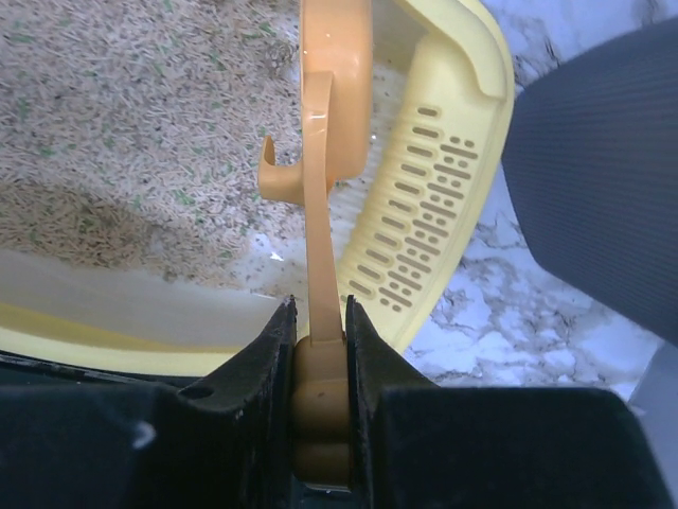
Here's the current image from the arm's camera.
<question>How far is pixel (491,58) from where the picture was taken (mm)?</question>
<answer>258mm</answer>
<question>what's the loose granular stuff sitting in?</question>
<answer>a pale yellow litter tray</answer>
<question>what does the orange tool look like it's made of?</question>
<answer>plastic</answer>
<question>In three-dimensional space, how far apart are the spot at (336,64) and the slotted lip at (424,212) (mm)?</question>
<answer>137mm</answer>
<question>Between pixel (657,297) and the spot at (336,64), which is nearer the lens?</question>
<answer>The spot at (336,64)</answer>
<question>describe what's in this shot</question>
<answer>A dark gripper holds an orange plastic tool by its handle over a pale yellow tray of beige and greenish pellets, with a marble-patterned surface and a dark grey object to the right.</answer>
